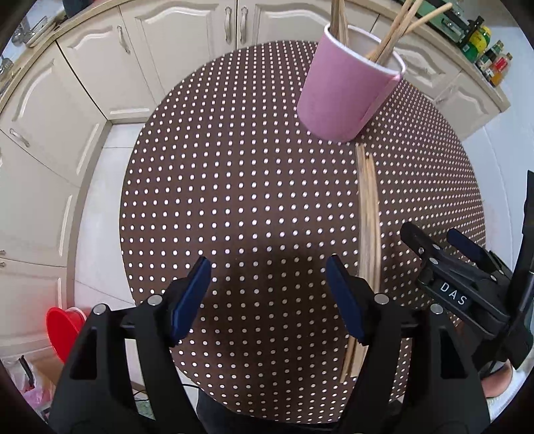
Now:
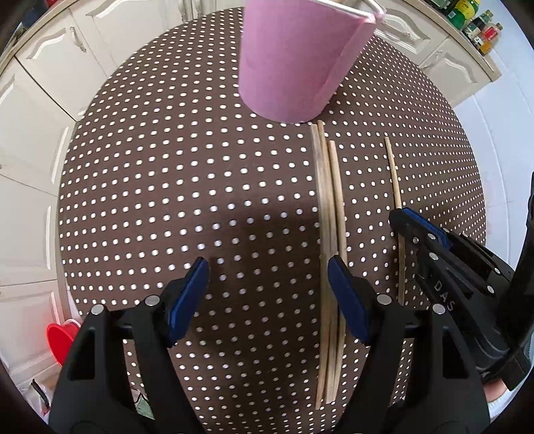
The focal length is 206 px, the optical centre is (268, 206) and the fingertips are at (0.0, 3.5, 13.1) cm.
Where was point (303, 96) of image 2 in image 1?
[348, 124]
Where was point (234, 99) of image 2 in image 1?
[294, 119]
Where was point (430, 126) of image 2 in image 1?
[440, 157]
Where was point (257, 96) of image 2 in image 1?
[315, 120]
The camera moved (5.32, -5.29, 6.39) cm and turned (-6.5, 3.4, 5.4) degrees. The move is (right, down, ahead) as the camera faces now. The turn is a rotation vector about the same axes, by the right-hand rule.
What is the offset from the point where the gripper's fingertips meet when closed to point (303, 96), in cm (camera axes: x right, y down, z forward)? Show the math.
In image 1: (348, 124)
Lens distortion: too large to triangulate
Depth ≈ 11.9 cm
Right of the camera ≈ 2.3 cm
Down from the camera ≈ -7.2 cm
From the fingertips = (right, down, depth) − fingertips = (2.3, -7.2, 11.9) − (0.0, 3.5, 13.1) = (2.3, -10.7, -1.2) cm
Is that point where the fingertips would close? no
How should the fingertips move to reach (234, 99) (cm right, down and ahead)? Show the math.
In image 1: (294, 119)
Lens distortion: too large to triangulate
Depth ≈ 15.5 cm
Right of the camera ≈ -2.8 cm
Down from the camera ≈ -9.0 cm
From the fingertips = (right, down, depth) − fingertips = (-2.8, -9.0, 15.5) − (0.0, 3.5, 13.1) = (-2.8, -12.5, 2.4) cm
Is that point where the fingertips would close? no
